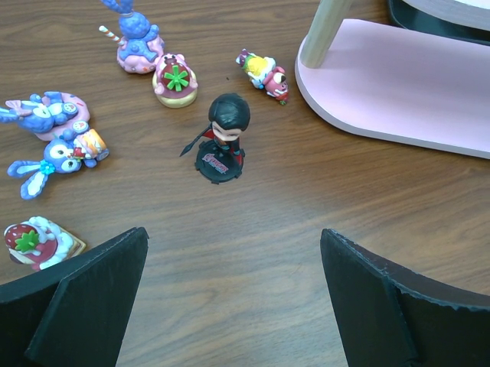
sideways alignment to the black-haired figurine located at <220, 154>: 25 millimetres left
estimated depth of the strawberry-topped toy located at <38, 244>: 245 millimetres
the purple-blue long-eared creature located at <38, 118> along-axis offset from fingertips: 166 millimetres
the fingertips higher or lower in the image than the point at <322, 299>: higher
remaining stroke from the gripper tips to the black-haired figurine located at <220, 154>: 177 millimetres
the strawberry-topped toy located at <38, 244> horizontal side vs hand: left
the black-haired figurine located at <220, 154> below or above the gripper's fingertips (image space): above
